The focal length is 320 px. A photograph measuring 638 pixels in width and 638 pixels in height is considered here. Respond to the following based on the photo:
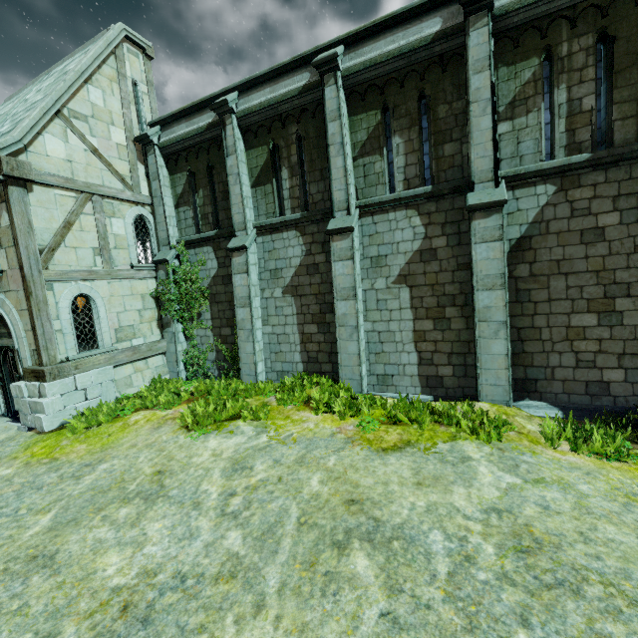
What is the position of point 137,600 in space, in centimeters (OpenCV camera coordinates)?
(-219, 339, 384)

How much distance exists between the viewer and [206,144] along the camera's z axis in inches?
450

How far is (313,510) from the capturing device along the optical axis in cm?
463

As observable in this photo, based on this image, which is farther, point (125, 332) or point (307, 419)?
point (125, 332)

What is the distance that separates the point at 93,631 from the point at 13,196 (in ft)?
33.7

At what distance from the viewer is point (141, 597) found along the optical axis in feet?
12.7

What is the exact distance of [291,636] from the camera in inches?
120

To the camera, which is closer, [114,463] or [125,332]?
[114,463]

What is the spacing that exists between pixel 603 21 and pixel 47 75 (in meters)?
18.5

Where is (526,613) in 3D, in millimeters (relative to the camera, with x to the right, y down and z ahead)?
(1927, 2731, 2957)

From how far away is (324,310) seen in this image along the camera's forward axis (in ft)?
33.2

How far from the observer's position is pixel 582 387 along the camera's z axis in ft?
24.4

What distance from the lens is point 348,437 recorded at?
6586 millimetres

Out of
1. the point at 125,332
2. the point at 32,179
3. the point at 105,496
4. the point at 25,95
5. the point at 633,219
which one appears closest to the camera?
the point at 105,496

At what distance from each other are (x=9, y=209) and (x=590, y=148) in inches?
576

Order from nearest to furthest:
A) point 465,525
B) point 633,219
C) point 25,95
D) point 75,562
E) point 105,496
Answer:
point 465,525
point 75,562
point 105,496
point 633,219
point 25,95

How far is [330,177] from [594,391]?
857 centimetres

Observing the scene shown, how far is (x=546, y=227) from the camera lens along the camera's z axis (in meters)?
7.56

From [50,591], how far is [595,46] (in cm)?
1360

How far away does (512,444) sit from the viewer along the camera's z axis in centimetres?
588

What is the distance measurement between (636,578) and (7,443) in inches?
520

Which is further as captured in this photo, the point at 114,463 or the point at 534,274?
the point at 534,274

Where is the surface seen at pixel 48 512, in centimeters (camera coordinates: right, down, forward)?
(-483, 346, 570)
